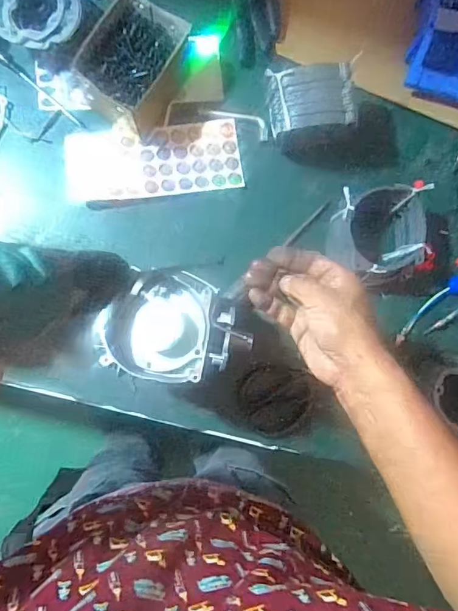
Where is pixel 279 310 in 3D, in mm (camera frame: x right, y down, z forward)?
(50, 5, 472)

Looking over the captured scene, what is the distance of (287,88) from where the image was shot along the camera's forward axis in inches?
24.51

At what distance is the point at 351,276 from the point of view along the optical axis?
17.31 inches

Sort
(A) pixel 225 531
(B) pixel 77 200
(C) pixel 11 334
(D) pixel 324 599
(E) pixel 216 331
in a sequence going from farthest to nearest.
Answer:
1. (B) pixel 77 200
2. (C) pixel 11 334
3. (E) pixel 216 331
4. (A) pixel 225 531
5. (D) pixel 324 599

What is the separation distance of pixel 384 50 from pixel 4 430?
1334mm

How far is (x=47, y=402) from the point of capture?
139.1 cm

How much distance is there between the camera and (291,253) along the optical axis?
476 millimetres

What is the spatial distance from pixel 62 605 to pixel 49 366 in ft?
1.48

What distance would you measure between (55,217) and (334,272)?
45.1 centimetres

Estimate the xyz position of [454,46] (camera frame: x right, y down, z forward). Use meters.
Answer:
(0.322, -0.369, 0.684)

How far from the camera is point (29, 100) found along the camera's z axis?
0.71 m

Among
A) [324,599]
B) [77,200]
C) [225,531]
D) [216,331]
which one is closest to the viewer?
[324,599]

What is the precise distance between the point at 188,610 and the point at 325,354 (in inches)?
8.95

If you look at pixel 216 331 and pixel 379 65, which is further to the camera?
pixel 379 65

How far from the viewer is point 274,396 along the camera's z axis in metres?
0.71

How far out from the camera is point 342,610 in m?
0.23

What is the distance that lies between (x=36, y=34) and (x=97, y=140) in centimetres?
14.6

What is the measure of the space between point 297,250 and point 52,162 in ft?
1.42

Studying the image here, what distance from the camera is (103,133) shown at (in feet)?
2.34

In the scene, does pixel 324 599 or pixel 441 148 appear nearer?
pixel 324 599

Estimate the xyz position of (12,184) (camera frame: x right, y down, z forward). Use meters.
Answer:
(-0.313, -0.174, 0.709)

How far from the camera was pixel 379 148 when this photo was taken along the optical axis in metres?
0.73

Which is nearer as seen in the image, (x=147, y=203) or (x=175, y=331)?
(x=175, y=331)
